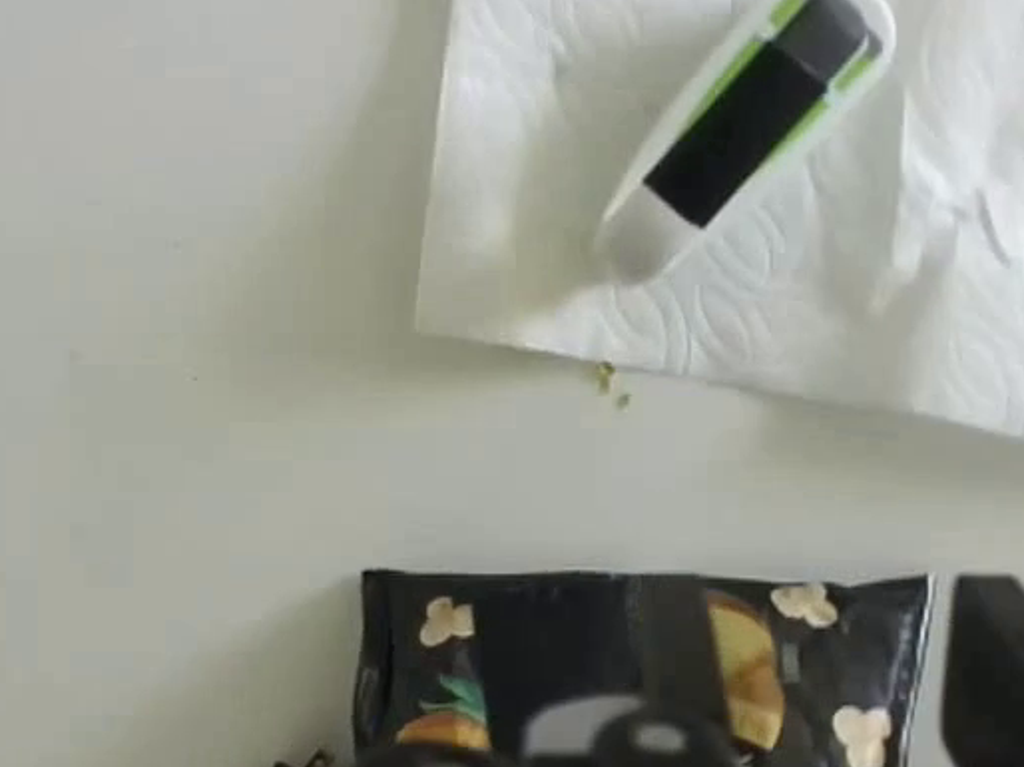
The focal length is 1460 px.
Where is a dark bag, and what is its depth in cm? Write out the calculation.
Location: (568, 638)
Edge pixels: (354, 663), (902, 745)
Size in the image = √((902 - 354)² + (745 - 663)²) = 554 px
Actual size ≈ 16.6 cm
Depth = focal length × actual size / size in the image = 1460 × 16.6 / 554 = 43.7 cm
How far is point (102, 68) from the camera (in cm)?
43.2
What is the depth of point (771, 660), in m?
0.439
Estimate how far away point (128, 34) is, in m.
0.430
